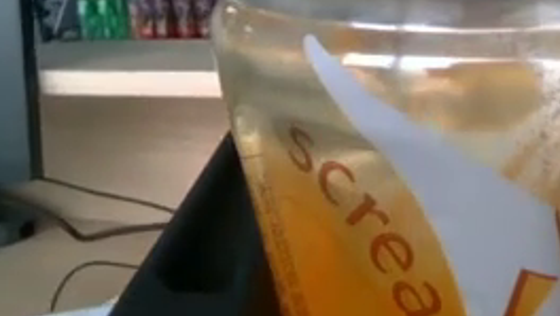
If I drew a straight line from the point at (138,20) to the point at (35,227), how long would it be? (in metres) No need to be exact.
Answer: About 1.46 metres, straight-line.
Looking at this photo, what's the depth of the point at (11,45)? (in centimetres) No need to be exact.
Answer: Somewhere near 53 centimetres.
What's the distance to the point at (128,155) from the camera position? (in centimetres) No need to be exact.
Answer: Looks like 70 centimetres.
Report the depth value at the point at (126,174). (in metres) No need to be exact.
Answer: Close to 0.70 metres.
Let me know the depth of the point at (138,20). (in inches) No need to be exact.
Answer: Around 83 inches.
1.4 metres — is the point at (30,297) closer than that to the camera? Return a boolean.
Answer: true
